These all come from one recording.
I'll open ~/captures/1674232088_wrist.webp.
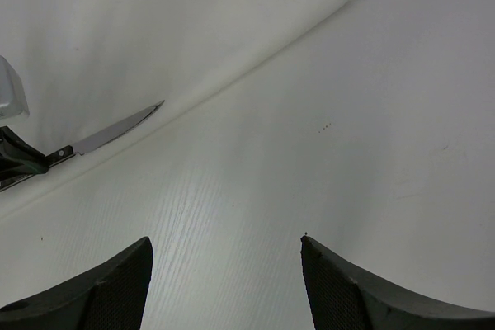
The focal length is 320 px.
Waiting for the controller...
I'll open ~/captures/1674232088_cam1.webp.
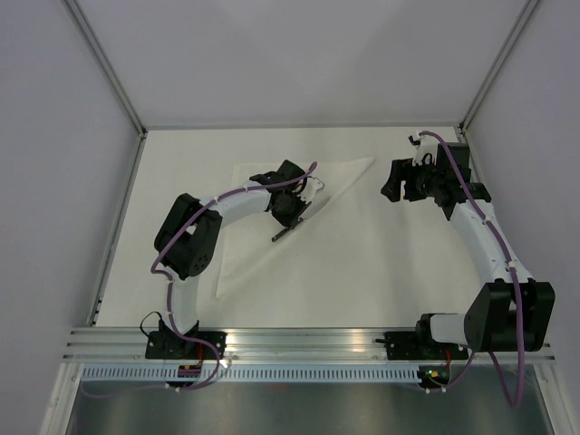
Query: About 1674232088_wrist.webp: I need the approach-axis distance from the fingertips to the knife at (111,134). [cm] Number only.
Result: 21
